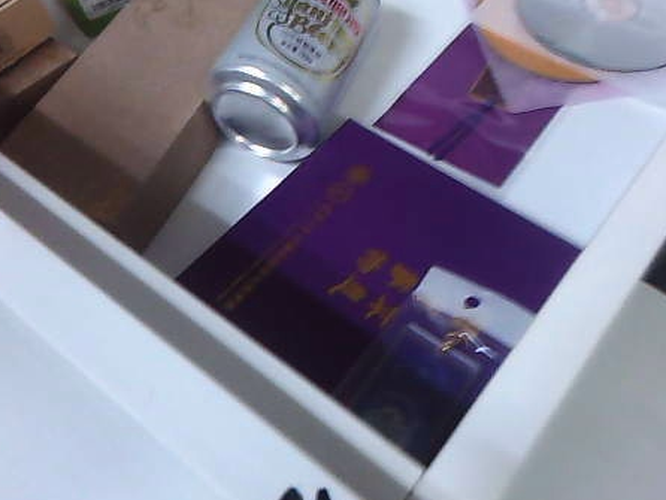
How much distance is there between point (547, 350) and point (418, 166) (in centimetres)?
16.6

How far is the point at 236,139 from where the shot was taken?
0.368m

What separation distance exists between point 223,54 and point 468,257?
160 mm

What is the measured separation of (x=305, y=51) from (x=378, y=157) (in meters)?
0.065

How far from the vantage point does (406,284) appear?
299 mm

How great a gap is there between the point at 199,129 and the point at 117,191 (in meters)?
0.059

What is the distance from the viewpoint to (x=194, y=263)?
1.031 ft

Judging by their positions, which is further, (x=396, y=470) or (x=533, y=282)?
(x=533, y=282)

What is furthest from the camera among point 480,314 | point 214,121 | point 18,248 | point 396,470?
point 214,121

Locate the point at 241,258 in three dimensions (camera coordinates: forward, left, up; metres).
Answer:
(0.314, 0.042, -0.004)

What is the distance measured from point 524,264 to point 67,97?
0.252 meters

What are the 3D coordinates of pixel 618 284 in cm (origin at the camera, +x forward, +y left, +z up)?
(19.9, -8.5, -1.0)

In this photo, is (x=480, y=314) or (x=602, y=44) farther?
(x=602, y=44)

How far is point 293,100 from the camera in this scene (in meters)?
0.335

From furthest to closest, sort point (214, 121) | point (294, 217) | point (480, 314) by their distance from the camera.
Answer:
1. point (214, 121)
2. point (294, 217)
3. point (480, 314)

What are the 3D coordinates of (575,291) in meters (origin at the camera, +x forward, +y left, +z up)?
(0.199, -0.072, -0.012)

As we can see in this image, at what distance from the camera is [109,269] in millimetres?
207

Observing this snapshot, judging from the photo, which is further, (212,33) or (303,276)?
(212,33)

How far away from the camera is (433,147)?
0.376 meters

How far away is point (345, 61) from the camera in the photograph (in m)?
0.360

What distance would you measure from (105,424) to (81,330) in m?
0.143

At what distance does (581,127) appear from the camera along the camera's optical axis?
379 millimetres

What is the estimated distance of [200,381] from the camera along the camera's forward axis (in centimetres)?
16.9
